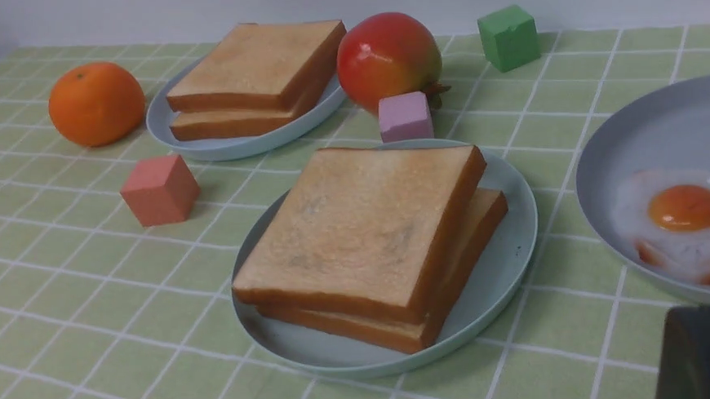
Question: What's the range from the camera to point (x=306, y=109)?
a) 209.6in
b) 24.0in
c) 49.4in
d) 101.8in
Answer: b

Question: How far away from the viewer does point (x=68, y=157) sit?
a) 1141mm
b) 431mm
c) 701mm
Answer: c

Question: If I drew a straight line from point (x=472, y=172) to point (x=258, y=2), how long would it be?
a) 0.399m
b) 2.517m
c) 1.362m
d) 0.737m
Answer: a

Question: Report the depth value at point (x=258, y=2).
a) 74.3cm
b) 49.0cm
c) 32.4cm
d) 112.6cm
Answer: a

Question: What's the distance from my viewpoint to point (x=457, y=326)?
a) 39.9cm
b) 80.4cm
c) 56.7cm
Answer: a

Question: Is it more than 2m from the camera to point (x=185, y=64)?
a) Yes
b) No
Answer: b

